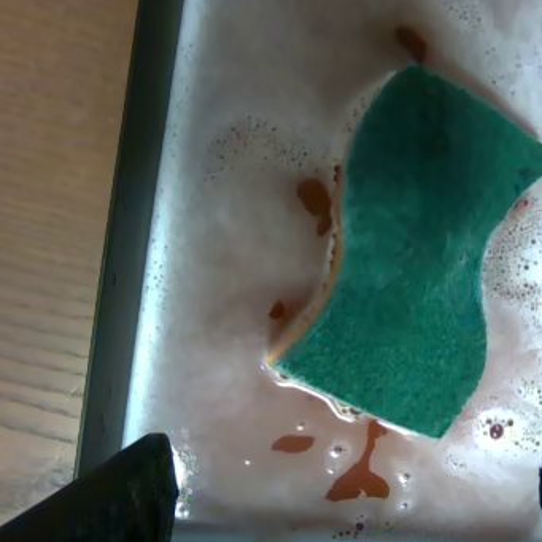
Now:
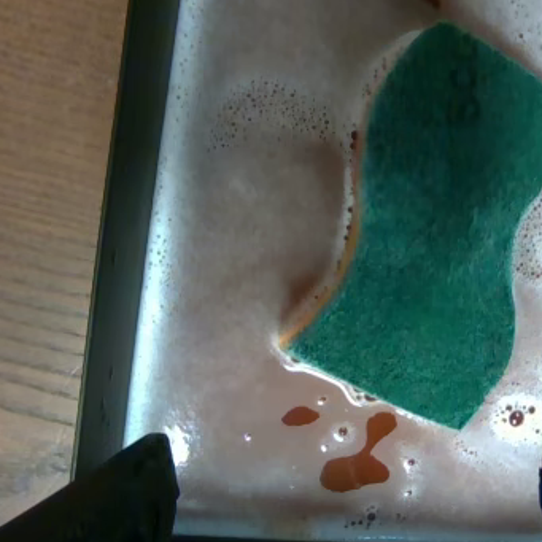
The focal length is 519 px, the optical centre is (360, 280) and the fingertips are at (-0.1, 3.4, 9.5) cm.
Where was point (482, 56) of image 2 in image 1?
[450, 95]
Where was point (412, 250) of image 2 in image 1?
[390, 273]
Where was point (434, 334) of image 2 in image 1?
[413, 349]
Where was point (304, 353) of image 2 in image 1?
[291, 369]
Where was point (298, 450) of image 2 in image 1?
[292, 465]
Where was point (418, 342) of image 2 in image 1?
[398, 357]
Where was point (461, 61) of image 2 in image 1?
[431, 99]
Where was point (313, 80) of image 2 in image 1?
[294, 116]
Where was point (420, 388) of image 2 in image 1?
[401, 401]
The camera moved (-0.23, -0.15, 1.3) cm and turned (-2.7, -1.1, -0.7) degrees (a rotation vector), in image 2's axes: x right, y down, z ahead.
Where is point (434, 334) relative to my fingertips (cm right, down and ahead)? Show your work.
Same point in image 1: (413, 349)
Lens distortion: small
Without the rotation = (413, 349) rotated by (2.7, 1.1, 0.7) degrees = (422, 325)
Disparity in x = 422 - 434 = -12 px
Pixels from centre = 422 - 360 = 62 px
Depth = (focal length × move right - pixels from centre × move ahead) / disparity = (519 × (-0.23) - 62 × 1.3) / (-12) = (-119.37 - 80.6) / (-12) = -199.97 / (-12) = 16.7 cm
Right of the camera = (x - centre x) × depth / focal length = (434 - 360) × 16.7 / 519 = 2.4 cm
Down from the camera = (y - centre y) × depth / focal length = (334 - 280) × 16.7 / 519 = 1.7 cm
From the fingertips = (right, down, depth) - fingertips = (2.4, 1.7, 16.7) - (-0.1, 3.4, 9.5) = (2.5, -1.7, 7.2) cm
Is that point where the fingertips would close? no
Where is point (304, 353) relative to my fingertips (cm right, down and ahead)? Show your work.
Same point in image 1: (291, 369)
Lens distortion: small
Without the rotation = (291, 369) rotated by (2.7, 1.1, 0.7) degrees = (301, 343)
Disparity in y = 343 - 353 = -10 px
Pixels from centre = 343 - 280 = 63 px
Depth = (focal length × move down - pixels from centre × move ahead) / disparity = (519 × (-0.15) - 63 × 1.3) / (-10) = (-77.85 - 81.9) / (-10) = -159.75 / (-10) = 16.0 cm
Right of the camera = (x - centre x) × depth / focal length = (304 - 360) × 16.0 / 519 = -1.7 cm
Down from the camera = (y - centre y) × depth / focal length = (353 - 280) × 16.0 / 519 = 2.3 cm
From the fingertips = (right, down, depth) - fingertips = (-1.7, 2.3, 16.0) - (-0.1, 3.4, 9.5) = (-1.6, -1.1, 6.5) cm
Is that point where the fingertips would close? no
